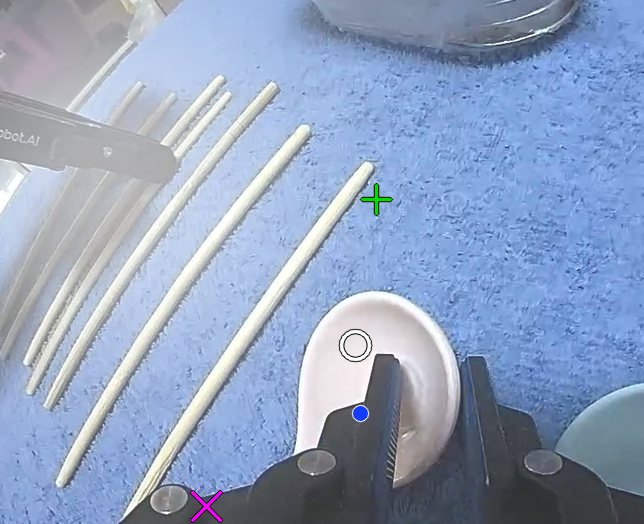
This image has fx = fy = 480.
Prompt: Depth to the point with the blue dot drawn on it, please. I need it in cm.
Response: 9.3 centimetres

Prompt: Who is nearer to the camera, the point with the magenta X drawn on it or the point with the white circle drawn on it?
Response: the point with the magenta X drawn on it

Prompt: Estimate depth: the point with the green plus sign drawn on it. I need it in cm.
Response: 16.6 centimetres

